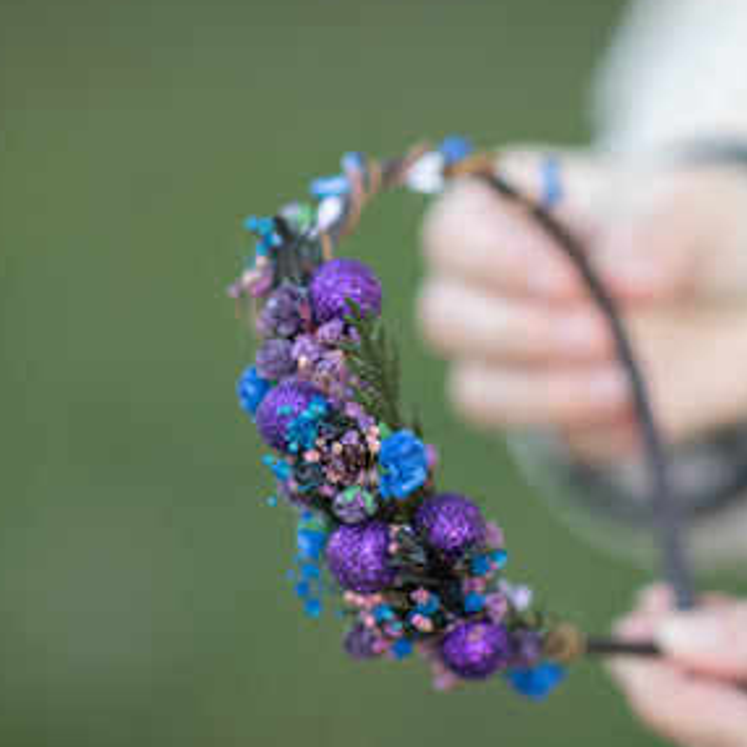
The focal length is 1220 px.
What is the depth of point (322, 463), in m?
0.29
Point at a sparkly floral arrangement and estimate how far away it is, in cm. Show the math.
Location: (377, 453)
Opposite edges: (288, 207), (455, 683)
Apparent span = √((455 - 288)² + (683 - 207)²) = 504 px
Actual span ≈ 12.5 cm
Depth = focal length · actual span / apparent span = 1220 · 12.5 / 504 = 30.3 cm
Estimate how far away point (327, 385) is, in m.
0.29
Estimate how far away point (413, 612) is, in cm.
30.6
